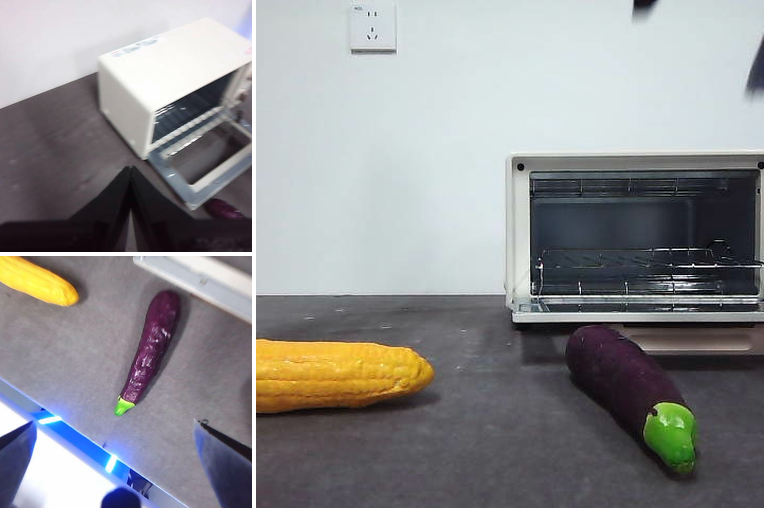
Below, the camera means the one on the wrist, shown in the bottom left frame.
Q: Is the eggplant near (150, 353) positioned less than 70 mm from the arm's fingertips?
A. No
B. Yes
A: A. No
